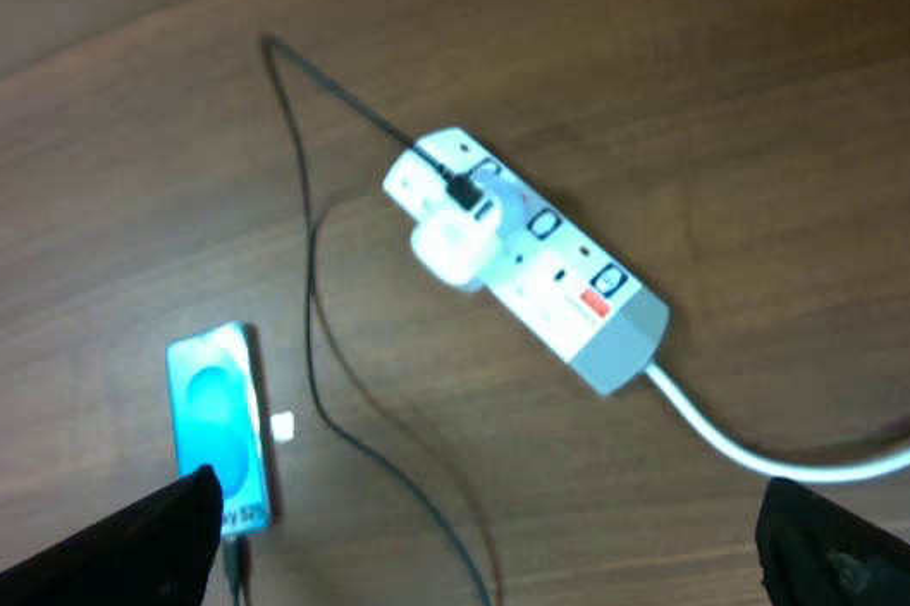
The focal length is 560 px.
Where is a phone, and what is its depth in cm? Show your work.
Location: (214, 396)
Endpoints: (206, 330), (229, 534)
Apparent size = √((229 - 206)² + (534 - 330)²) = 205 px
Real size ≈ 14.5 cm
Depth = focal length · real size / apparent size = 560 · 14.5 / 205 = 39.6 cm
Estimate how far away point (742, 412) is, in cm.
32.6
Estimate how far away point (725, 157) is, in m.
0.36
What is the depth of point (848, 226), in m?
0.33
